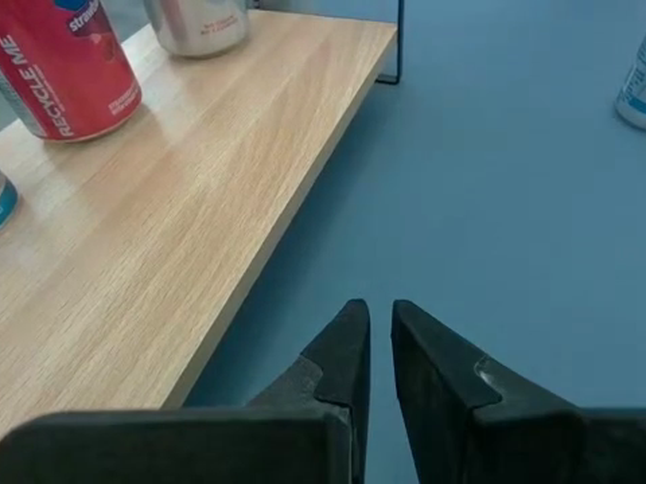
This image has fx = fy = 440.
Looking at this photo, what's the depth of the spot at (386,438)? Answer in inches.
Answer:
7 in
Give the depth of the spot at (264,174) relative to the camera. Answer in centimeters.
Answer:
22 cm
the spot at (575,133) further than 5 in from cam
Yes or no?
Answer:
yes
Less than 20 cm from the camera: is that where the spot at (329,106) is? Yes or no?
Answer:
no
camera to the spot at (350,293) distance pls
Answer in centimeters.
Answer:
22 cm
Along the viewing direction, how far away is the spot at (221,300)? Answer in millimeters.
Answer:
168 mm
